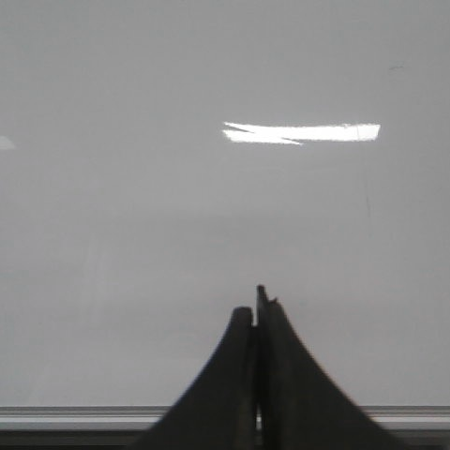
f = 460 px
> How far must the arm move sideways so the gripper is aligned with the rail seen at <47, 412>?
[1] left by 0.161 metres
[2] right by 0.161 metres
[1] left by 0.161 metres
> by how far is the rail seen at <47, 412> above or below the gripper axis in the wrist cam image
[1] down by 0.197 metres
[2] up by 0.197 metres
[1] down by 0.197 metres
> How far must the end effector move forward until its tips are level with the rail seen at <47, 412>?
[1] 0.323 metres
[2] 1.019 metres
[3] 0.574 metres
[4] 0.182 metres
[4] 0.182 metres
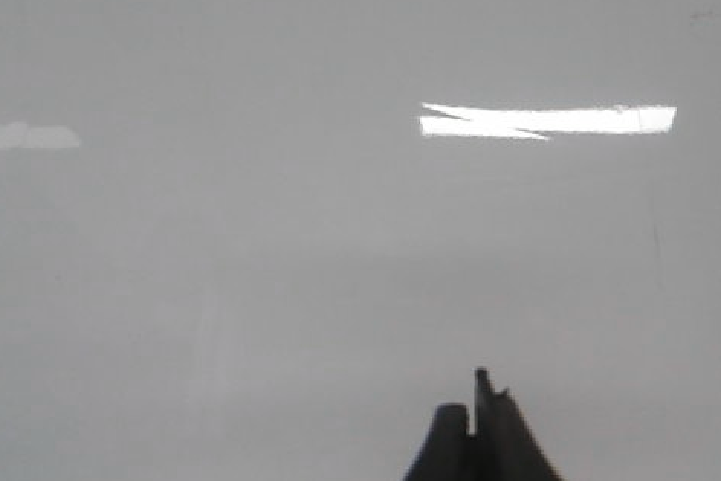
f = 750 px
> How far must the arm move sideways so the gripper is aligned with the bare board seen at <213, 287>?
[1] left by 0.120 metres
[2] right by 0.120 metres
[1] left by 0.120 metres
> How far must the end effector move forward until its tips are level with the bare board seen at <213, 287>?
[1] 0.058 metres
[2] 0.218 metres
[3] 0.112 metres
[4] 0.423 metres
[2] 0.218 metres
